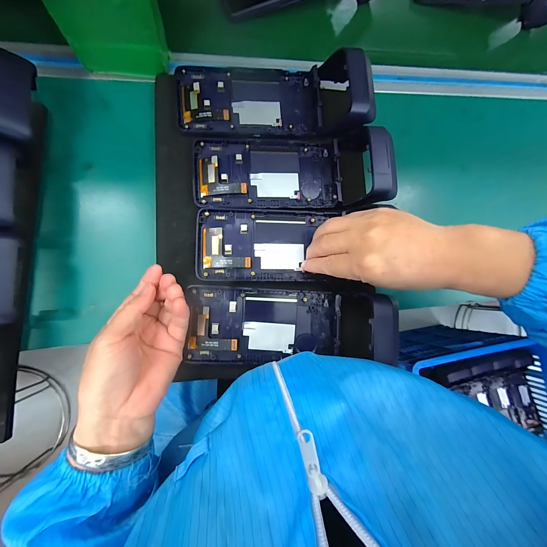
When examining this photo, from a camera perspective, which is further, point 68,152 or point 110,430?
point 68,152

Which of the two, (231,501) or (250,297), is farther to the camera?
(250,297)

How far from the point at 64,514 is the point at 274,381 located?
0.544ft

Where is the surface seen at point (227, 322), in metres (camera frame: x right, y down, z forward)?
(-0.049, 0.052, 0.271)

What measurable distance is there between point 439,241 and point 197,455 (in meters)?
0.246

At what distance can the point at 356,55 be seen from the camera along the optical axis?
27.4cm

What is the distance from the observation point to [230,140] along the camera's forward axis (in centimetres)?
29.3

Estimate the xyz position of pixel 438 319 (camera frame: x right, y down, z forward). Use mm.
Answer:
(770, 216, 1188)

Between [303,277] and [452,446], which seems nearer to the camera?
[452,446]

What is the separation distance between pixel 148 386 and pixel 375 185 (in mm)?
285

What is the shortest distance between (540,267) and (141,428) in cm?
31.9

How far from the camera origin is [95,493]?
186mm

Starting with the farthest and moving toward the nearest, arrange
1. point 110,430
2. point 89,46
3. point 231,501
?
point 89,46 > point 110,430 > point 231,501

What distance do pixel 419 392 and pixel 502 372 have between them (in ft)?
2.886

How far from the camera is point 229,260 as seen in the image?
275 millimetres

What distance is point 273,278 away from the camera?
28.1 centimetres

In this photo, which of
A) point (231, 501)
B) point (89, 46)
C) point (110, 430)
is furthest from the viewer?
point (89, 46)

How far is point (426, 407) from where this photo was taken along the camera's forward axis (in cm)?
17.3

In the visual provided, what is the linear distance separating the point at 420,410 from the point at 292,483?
0.319 feet

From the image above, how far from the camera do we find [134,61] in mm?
281

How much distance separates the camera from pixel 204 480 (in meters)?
0.172

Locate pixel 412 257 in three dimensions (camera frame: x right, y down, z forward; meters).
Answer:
(0.108, -0.012, 0.198)

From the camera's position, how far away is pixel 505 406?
31.22 inches
